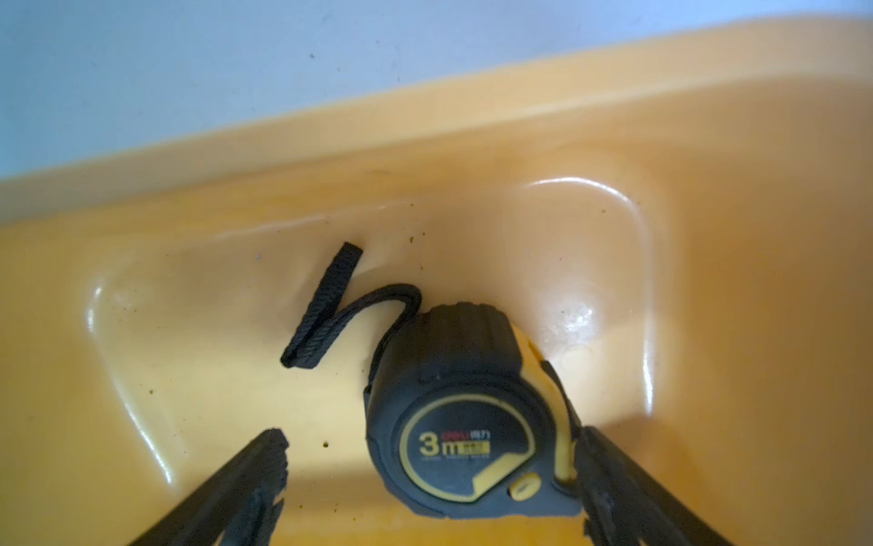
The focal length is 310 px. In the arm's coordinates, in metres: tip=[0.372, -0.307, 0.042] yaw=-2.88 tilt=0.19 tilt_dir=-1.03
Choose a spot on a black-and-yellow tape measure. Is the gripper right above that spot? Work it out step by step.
Black-and-yellow tape measure: pixel (480, 442)
Going straight down, the gripper lands at: (431, 442)
Offset right in the picture ≈ 0.015 m
Offset up in the picture ≈ 0.008 m
Picture right, in the arm's axes = (cos(yaw), sin(yaw)) = (cos(-2.88), sin(-2.88)) = (-0.966, -0.259)
Picture up, in the arm's axes = (-sin(yaw), cos(yaw)) = (0.259, -0.966)
Move = offset right × picture right + offset up × picture up = 0.015 × (-0.966, -0.259) + 0.008 × (0.259, -0.966) = (-0.012, -0.012) m
Goal = tip + move = (0.372, -0.307) + (-0.012, -0.012) = (0.360, -0.319) m
Length of the move = √((-0.012)² + (-0.012)²) = 0.017 m
Lined up (within 0.02 m)? 0.017 < 0.02, so yes
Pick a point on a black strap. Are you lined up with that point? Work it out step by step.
Black strap: pixel (323, 325)
Going straight down, the gripper lands at: (431, 442)
Offset right in the picture ≈ -0.041 m
Offset up in the picture ≈ 0.025 m
Picture right, in the arm's axes = (cos(yaw), sin(yaw)) = (cos(-2.88), sin(-2.88)) = (-0.966, -0.259)
Picture up, in the arm's axes = (-sin(yaw), cos(yaw)) = (0.259, -0.966)
Move = offset right × picture right + offset up × picture up = -0.041 × (-0.966, -0.259) + 0.025 × (0.259, -0.966) = (0.046, -0.014) m
Goal = tip + move = (0.372, -0.307) + (0.046, -0.014) = (0.418, -0.321) m
Length of the move = √(0.046² + (-0.014)²) = 0.048 m
Lined up (within 0.02 m)? 0.048 ≥ 0.02, so no
